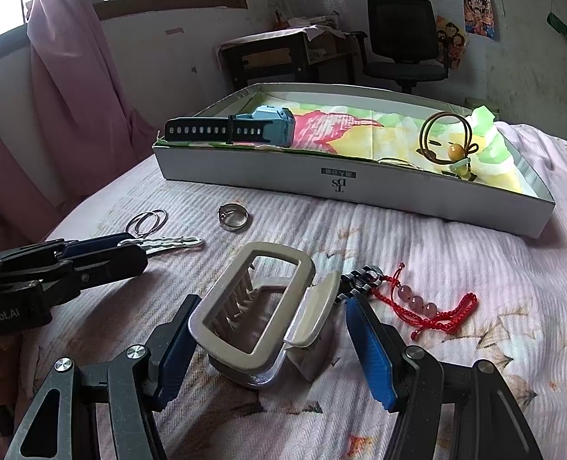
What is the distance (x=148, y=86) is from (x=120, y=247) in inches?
32.97

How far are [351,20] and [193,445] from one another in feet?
7.081

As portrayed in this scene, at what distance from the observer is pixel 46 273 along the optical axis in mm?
89

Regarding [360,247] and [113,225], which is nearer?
[360,247]

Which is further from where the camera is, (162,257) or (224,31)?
(224,31)

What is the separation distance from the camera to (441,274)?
13.1cm

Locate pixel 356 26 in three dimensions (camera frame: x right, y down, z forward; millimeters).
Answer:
(545, -1465, 1446)

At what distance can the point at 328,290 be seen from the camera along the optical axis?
0.098 metres

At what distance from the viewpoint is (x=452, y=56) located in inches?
52.97

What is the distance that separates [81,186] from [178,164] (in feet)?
1.680

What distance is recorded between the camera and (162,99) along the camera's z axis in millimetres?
770

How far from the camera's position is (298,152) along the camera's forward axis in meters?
0.172

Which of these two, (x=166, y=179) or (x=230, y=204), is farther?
(x=166, y=179)

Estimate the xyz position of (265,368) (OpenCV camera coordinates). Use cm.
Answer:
(-0.6, 4.6, 8.1)

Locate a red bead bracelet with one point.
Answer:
[423,305]

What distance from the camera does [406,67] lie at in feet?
4.016

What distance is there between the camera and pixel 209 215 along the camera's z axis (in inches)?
7.15

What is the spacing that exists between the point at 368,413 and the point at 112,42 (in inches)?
37.75
